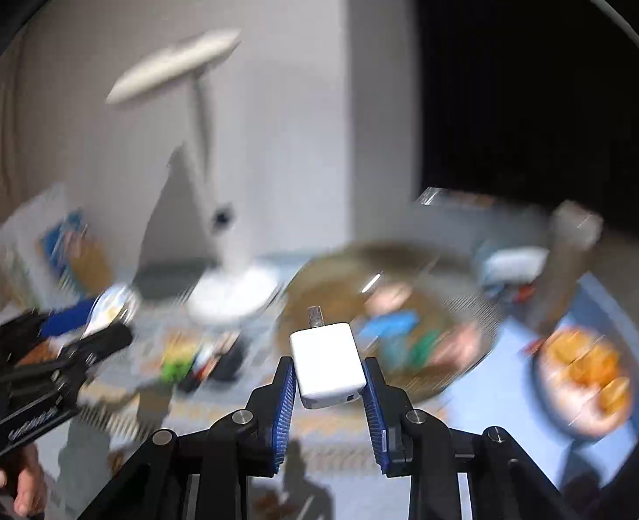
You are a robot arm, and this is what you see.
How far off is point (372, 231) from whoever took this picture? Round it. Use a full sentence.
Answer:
Point (372, 231) appears at a camera distance of 20 inches.
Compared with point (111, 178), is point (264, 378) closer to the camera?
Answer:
Yes.
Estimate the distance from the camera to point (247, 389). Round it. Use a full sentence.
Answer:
The depth at point (247, 389) is 11 inches.
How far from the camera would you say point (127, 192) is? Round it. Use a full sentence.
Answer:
Point (127, 192) has a depth from the camera of 19 inches.
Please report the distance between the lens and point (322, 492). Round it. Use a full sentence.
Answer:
Point (322, 492) is at a depth of 7 inches.
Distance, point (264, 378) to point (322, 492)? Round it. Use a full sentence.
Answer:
The estimated distance from point (322, 492) to point (264, 378) is 6 inches.
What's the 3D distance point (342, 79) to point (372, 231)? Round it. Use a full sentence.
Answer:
The 3D distance between point (342, 79) and point (372, 231) comes to 11 inches.
